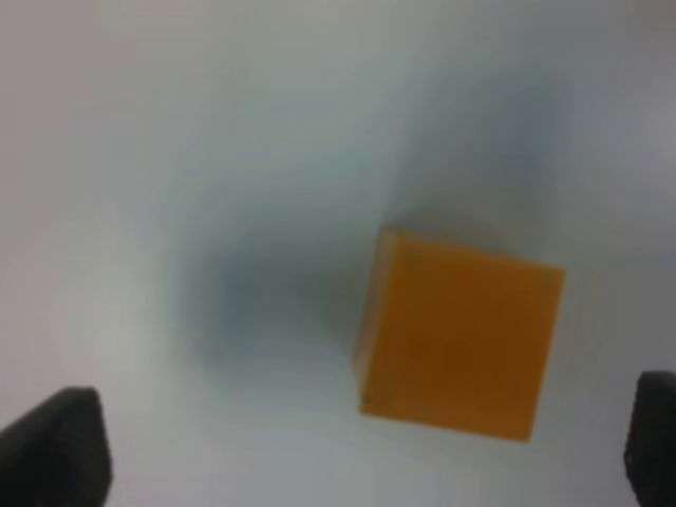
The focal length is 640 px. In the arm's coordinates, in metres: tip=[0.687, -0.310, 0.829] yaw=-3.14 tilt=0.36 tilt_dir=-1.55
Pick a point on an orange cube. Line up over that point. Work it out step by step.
Orange cube: at (461, 339)
Where the gripper would land: (341, 347)
Gap right in the image ≈ 0.025 m
Gap up in the image ≈ 0.010 m
Image right, in the arm's axes = (cos(yaw), sin(yaw)) = (cos(-3.14), sin(-3.14)) = (-1.000, -0.002)
Image up, in the arm's axes = (-sin(yaw), cos(yaw)) = (0.002, -1.000)
Move = gap right × image right + gap up × image up = 0.025 × (-1.000, -0.002) + 0.010 × (0.002, -1.000) = (-0.025, -0.010) m
Goal = tip + move = (0.687, -0.310) + (-0.025, -0.010) = (0.662, -0.320) m
Length of the move = √((-0.025)² + (-0.010)²) = 0.027 m
Lined up already (within 0.02 m)? 0.027 ≥ 0.02, so no
